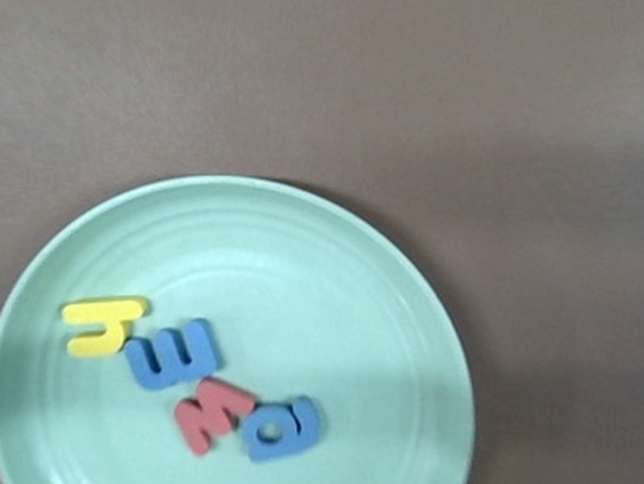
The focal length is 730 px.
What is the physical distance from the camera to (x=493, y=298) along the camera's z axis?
0.30 m

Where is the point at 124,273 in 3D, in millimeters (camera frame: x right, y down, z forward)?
(-82, 13, 300)

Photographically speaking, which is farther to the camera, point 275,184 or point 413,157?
point 413,157

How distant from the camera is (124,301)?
0.30 m

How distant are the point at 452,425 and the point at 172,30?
192 millimetres

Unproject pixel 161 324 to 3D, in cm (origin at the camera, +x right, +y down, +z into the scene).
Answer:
(-6.8, 3.5, 30.5)

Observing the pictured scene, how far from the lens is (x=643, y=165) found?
29.3 cm

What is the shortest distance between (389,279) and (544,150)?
0.264 feet

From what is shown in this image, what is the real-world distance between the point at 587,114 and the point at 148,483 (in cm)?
24.1

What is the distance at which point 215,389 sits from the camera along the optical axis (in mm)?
301

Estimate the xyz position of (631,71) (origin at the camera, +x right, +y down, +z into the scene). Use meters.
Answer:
(0.119, -0.065, 0.289)

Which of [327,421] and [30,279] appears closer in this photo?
[30,279]

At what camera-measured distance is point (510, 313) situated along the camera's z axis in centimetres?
30.2

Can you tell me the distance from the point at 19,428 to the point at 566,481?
0.782 feet

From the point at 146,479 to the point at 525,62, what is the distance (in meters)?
0.24

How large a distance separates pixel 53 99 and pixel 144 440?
0.15 metres

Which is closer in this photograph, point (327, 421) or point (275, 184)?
point (275, 184)

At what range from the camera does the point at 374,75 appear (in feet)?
0.96

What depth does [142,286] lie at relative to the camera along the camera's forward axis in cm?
30.2

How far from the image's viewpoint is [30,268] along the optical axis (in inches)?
11.06

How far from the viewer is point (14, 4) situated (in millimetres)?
296
